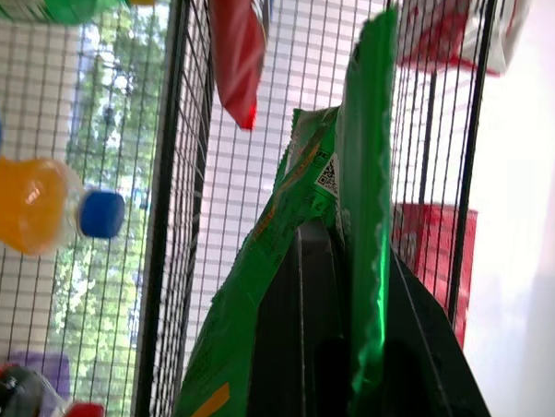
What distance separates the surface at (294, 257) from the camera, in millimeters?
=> 74
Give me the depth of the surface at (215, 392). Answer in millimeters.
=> 105
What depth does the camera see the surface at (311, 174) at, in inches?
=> 5.0
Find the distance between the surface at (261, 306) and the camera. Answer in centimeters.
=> 7.0
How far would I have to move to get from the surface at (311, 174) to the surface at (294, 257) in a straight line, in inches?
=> 2.3
